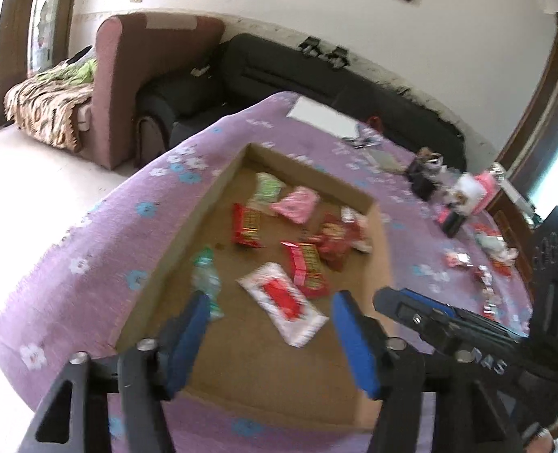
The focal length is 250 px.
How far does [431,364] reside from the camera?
0.066 metres

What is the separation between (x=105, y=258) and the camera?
0.172 m

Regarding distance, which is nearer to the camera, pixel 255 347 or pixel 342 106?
pixel 255 347

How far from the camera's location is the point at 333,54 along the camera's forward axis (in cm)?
127.6

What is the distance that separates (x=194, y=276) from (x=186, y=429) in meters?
0.125

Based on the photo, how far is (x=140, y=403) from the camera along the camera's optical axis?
0.045 m

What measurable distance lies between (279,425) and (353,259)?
7.89 inches

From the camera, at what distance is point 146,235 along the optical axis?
0.205 meters

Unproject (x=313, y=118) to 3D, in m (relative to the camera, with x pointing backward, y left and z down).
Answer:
(-0.586, -0.089, -0.273)

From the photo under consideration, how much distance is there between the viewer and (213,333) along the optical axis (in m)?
0.174

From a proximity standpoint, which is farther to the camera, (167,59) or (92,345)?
(167,59)

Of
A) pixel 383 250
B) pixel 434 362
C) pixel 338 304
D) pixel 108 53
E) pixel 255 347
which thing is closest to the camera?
pixel 434 362

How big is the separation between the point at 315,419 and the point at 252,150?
0.314 meters

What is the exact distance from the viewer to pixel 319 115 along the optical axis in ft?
2.016

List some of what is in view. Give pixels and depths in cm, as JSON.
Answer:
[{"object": "white sheet", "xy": [324, 120], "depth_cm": 60.4}, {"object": "shallow cardboard box", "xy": [211, 194], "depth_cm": 24.4}, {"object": "white-and-red packet", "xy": [283, 300], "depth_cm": 19.9}, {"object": "mauve armchair", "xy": [129, 86], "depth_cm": 93.3}, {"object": "pink packet", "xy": [297, 203], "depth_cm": 28.9}, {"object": "black sofa", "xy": [324, 73], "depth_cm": 130.2}]

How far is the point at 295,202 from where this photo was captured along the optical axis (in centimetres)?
28.8

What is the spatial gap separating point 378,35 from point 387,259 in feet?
5.453

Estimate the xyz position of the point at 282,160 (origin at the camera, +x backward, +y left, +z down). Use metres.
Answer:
(-0.328, -0.005, -0.089)
